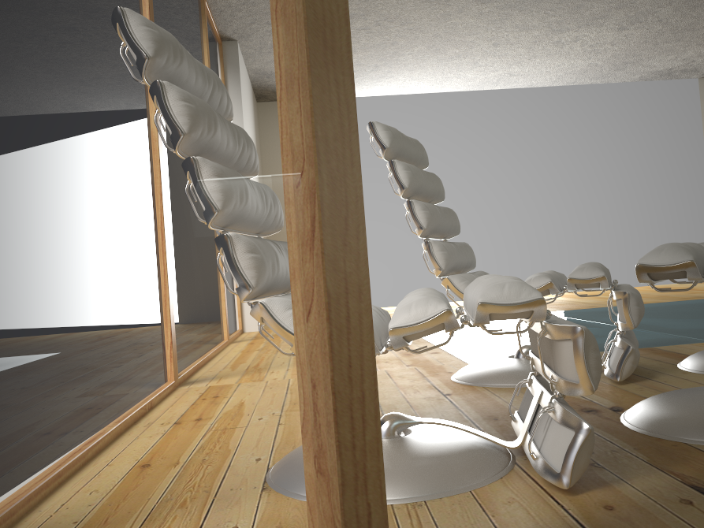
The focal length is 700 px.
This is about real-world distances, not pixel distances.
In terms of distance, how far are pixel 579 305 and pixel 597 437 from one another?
14.8 ft

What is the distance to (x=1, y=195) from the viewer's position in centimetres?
55

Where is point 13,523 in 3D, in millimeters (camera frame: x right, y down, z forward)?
(-259, 198, 544)

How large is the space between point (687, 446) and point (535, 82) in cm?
706

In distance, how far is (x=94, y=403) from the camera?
599mm

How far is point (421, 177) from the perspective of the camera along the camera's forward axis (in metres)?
2.58

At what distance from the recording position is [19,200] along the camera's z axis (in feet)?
1.84

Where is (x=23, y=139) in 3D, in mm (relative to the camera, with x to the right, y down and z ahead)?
(-264, -100, 567)

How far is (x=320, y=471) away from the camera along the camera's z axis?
31.2 inches

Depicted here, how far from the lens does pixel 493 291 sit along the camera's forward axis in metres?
1.27

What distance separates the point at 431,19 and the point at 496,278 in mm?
4783

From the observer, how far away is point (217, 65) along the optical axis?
2.36 ft

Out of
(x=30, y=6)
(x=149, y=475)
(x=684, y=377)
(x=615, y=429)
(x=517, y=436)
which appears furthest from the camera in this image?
(x=684, y=377)

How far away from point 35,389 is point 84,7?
0.33 m

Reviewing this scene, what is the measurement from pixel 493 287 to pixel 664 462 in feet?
1.69

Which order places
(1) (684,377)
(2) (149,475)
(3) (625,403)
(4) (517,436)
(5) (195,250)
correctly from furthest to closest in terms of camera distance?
(1) (684,377), (3) (625,403), (4) (517,436), (5) (195,250), (2) (149,475)

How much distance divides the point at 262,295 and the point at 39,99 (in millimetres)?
287

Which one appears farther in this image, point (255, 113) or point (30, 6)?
point (255, 113)

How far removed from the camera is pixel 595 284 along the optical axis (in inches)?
89.0

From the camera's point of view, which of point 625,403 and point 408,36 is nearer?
point 625,403

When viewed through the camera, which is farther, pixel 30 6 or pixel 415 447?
pixel 415 447

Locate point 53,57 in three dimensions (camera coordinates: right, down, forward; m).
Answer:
(-0.25, -0.17, 0.59)

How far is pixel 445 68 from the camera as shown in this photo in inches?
280
